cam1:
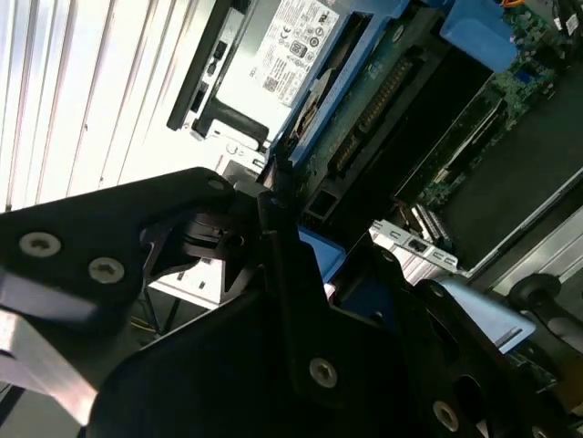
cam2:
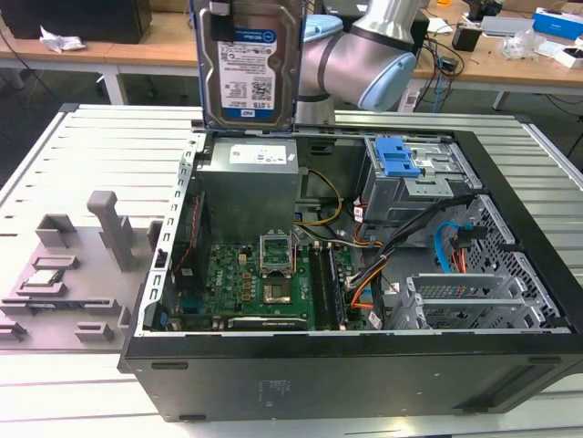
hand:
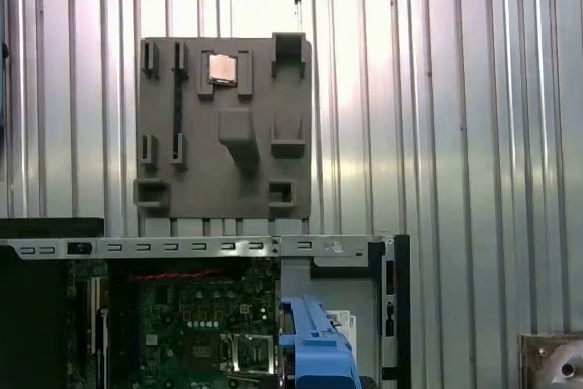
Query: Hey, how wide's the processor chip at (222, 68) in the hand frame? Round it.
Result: 0.03 m
